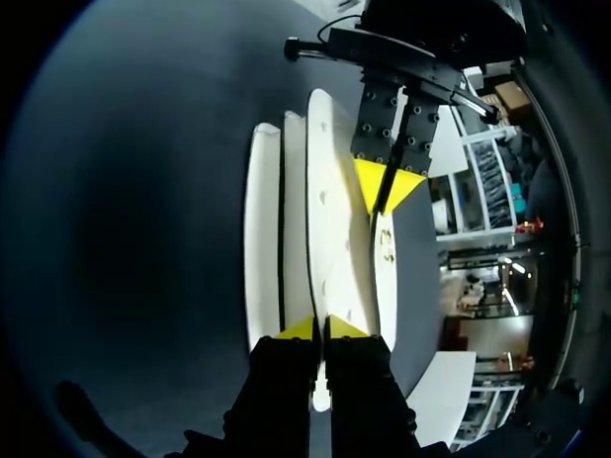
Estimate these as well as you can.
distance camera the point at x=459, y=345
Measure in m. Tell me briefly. The range from the camera to the point at x=459, y=345 is 2.82 meters.
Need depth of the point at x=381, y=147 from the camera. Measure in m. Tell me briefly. The point at x=381, y=147 lies at roughly 0.12 meters from the camera.
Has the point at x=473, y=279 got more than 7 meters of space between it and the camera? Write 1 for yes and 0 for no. 0
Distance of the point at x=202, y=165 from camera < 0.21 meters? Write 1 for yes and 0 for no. 1
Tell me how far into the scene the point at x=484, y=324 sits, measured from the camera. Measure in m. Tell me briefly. The point at x=484, y=324 sits 2.45 meters from the camera.
